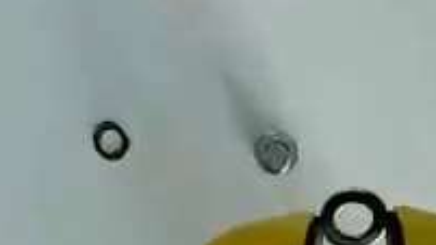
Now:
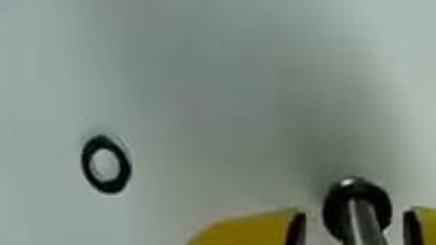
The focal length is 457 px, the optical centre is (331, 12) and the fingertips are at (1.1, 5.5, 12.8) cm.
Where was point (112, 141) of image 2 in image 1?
[116, 124]
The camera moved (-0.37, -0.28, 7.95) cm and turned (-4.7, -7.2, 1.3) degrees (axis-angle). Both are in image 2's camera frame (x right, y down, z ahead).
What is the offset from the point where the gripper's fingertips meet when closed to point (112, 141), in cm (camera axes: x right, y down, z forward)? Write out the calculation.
In image 1: (116, 124)
Lens distortion: noticeable, but triangulation still works here
With the camera's turn undone = (116, 124) rotated by (4.7, 7.2, -1.3) degrees = (187, 84)
Parallax in x = 187 − 112 = 75 px
Pixels from centre = 187 − 331 = -144 px
Depth = (focal length × move right − pixels from centre × move ahead) ÷ parallax = (457 × (-0.37) − (-144) × 7.95) ÷ 75 = (-169.09 − (-1144.8)) ÷ 75 = 975.71 ÷ 75 = 13.0 cm
Right of the camera ≈ -7.1 cm
Down from the camera ≈ 4.1 cm
From the fingertips = (right, down, depth) − fingertips = (-7.1, 4.1, 13.0) − (1.1, 5.5, 12.8) = (-8.2, -1.4, 0.2) cm
Between the fingers? no
